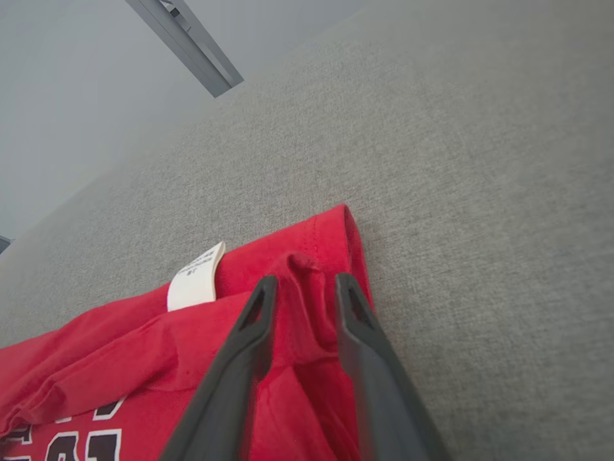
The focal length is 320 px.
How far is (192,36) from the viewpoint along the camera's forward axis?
21.16 inches

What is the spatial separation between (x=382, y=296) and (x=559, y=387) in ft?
0.19

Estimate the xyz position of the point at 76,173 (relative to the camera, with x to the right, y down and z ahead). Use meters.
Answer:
(-0.604, -0.148, 0.802)

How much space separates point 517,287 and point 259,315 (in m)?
0.08

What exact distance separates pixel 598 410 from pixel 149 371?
155 mm

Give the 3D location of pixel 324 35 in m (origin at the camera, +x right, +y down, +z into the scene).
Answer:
(0.016, -0.181, 0.293)

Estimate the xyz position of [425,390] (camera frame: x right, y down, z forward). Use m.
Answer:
(0.038, 0.051, 0.101)

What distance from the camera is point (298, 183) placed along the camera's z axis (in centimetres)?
17.8

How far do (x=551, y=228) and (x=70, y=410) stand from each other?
233 millimetres

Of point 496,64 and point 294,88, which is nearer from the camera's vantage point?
point 496,64

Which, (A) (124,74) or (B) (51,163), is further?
(B) (51,163)

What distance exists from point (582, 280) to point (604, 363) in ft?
0.08

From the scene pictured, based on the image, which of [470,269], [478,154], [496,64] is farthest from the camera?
[496,64]

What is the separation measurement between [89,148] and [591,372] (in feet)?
2.98

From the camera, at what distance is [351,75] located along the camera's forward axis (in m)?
0.22

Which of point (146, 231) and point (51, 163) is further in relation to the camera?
point (51, 163)

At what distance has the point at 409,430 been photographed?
5.4cm

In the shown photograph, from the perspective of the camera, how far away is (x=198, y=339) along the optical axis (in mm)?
117

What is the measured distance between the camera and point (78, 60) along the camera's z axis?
0.55 meters

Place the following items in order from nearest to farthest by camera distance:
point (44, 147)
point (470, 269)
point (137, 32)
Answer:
point (470, 269) → point (137, 32) → point (44, 147)

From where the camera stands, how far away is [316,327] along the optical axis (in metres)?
0.10

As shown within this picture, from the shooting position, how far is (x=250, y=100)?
28.4cm

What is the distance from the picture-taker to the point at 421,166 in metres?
0.14
